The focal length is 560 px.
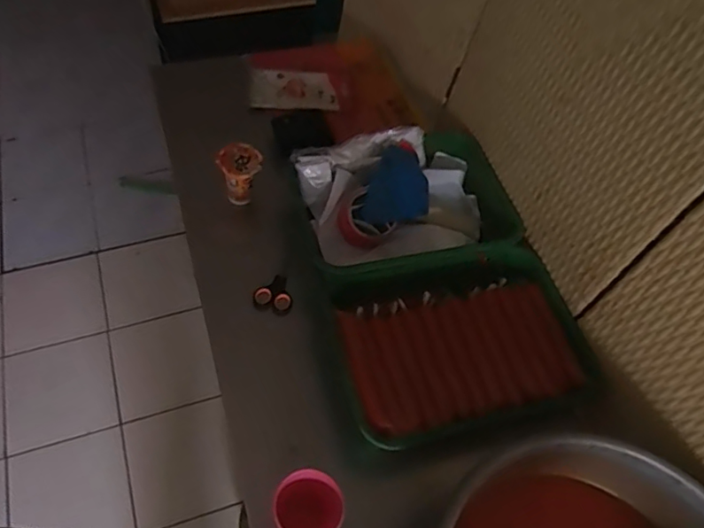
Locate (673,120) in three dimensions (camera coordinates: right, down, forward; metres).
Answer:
(0.353, -0.158, 0.641)

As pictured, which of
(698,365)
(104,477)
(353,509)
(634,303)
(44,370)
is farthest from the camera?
(44,370)

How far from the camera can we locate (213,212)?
100.3 cm

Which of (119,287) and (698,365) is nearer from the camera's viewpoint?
(698,365)

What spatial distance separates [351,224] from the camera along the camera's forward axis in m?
0.919

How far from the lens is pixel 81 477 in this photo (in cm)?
152.0

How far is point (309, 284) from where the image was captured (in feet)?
3.064

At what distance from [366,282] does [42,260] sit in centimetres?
156.6

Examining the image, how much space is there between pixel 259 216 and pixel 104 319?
1.060 m

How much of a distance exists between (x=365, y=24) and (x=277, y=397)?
1024 mm

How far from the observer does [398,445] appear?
2.336ft

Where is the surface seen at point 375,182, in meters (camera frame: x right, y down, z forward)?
(0.036, -0.132, 0.919)

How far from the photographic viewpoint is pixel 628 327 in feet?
2.450

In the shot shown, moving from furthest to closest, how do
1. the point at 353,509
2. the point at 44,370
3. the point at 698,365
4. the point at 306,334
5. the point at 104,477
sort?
the point at 44,370 > the point at 104,477 > the point at 306,334 > the point at 353,509 > the point at 698,365

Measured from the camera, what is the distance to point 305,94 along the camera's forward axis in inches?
45.57

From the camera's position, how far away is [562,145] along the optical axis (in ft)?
2.700

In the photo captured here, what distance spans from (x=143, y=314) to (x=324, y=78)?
1.016 m

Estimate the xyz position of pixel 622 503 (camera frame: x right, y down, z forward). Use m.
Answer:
(0.333, 0.296, 0.716)

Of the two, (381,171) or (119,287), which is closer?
(381,171)

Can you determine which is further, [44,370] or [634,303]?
[44,370]

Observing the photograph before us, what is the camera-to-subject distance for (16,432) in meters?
1.618

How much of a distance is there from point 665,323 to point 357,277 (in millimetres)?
397

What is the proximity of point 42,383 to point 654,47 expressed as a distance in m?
1.762
